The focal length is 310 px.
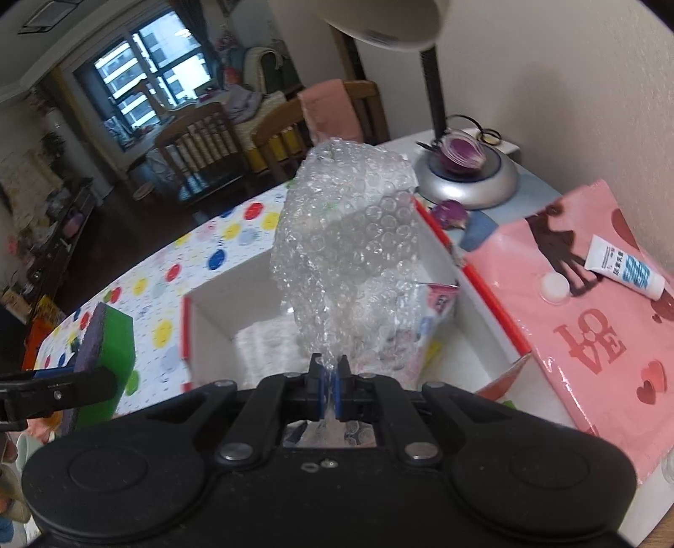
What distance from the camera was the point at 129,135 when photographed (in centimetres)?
354.3

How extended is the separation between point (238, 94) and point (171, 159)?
57.1cm

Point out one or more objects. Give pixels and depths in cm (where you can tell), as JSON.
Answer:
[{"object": "open box", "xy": [210, 332], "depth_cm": 35.4}, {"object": "pink LOVE bag", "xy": [590, 329], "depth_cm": 24.9}, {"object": "white tube", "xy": [623, 269]}]

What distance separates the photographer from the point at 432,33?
186mm

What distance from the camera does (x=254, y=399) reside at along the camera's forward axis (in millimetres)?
80

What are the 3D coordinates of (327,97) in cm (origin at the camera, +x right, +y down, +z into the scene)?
(-0.7, -60.1, 86.3)

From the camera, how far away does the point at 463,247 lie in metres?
0.381

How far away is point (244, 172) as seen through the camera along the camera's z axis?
1.418m

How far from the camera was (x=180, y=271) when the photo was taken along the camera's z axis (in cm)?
54.6

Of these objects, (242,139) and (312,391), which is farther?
(242,139)

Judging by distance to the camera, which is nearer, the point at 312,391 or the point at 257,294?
the point at 312,391

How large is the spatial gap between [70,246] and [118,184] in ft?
4.877

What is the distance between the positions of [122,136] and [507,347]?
16.938 feet

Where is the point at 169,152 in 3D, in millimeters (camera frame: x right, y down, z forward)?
(-952, -803, 1567)

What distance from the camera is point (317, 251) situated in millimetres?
141

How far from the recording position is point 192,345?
0.298m

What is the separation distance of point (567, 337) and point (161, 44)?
508.6 cm

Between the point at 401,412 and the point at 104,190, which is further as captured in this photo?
the point at 104,190
